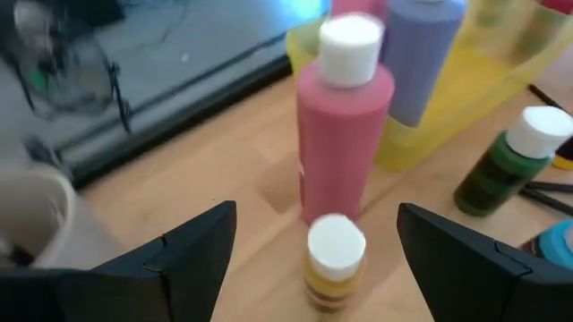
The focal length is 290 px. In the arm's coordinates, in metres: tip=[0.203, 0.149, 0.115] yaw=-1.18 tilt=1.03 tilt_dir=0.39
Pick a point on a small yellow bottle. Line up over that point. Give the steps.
Small yellow bottle: pixel (335, 266)
Going straight down, the gripper lands at: (311, 247)
Gap right in the picture ~ 0.010 m
Gap up in the picture ~ -0.010 m
Picture right, in the arm's axes = (cos(yaw), sin(yaw)) = (cos(-1.18), sin(-1.18)) = (0.381, -0.925)
Picture up, in the arm's axes = (-sin(yaw), cos(yaw)) = (0.925, 0.381)
Move = gap right * picture right + gap up * picture up = 0.010 * (0.381, -0.925) + (-0.010) * (0.925, 0.381) = (-0.005, -0.013) m
Goal = tip + move = (0.203, 0.149) + (-0.005, -0.013) = (0.198, 0.136) m
Distance to move = sqrt((-0.005)**2 + (-0.013)**2) = 0.014 m
Already lined up (within 0.02 m)? 0.014 < 0.02, so yes
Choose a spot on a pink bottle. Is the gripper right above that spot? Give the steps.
Pink bottle: pixel (345, 83)
Going straight down, the gripper lands at: (311, 247)
Gap right in the picture ~ 0.016 m
Gap up in the picture ~ 0.059 m
Picture right, in the arm's axes = (cos(yaw), sin(yaw)) = (cos(-1.18), sin(-1.18)) = (0.381, -0.925)
Picture up, in the arm's axes = (-sin(yaw), cos(yaw)) = (0.925, 0.381)
Move = gap right * picture right + gap up * picture up = 0.016 * (0.381, -0.925) + 0.059 * (0.925, 0.381) = (0.061, 0.008) m
Goal = tip + move = (0.203, 0.149) + (0.061, 0.008) = (0.264, 0.157) m
Distance to move = sqrt(0.061**2 + 0.008**2) = 0.062 m
Lined up (within 0.02 m)? 0.062 >= 0.02, so no
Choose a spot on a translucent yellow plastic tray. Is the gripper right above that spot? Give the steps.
Translucent yellow plastic tray: pixel (498, 58)
Going straight down, the gripper lands at: (311, 247)
Gap right in the picture ~ 0.255 m
Gap up in the picture ~ 0.278 m
Picture right, in the arm's axes = (cos(yaw), sin(yaw)) = (cos(-1.18), sin(-1.18)) = (0.381, -0.925)
Picture up, in the arm's axes = (-sin(yaw), cos(yaw)) = (0.925, 0.381)
Move = gap right * picture right + gap up * picture up = 0.255 * (0.381, -0.925) + 0.278 * (0.925, 0.381) = (0.354, -0.130) m
Goal = tip + move = (0.203, 0.149) + (0.354, -0.130) = (0.557, 0.019) m
Distance to move = sqrt(0.354**2 + (-0.130)**2) = 0.377 m
Lined up (within 0.02 m)? 0.377 >= 0.02, so no
